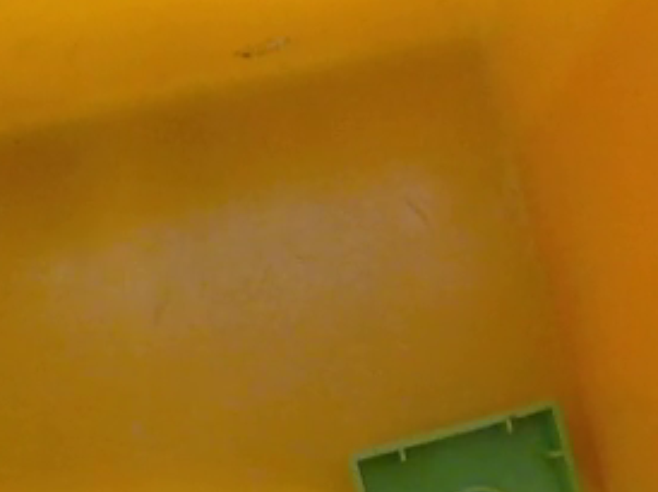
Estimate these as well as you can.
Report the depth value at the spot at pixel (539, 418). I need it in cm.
13.8

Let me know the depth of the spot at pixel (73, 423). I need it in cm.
14.7

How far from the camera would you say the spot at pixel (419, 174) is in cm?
15.4

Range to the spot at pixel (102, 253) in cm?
15.2

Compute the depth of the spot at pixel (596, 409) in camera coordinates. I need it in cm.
13.8

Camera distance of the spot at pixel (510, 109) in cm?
15.2

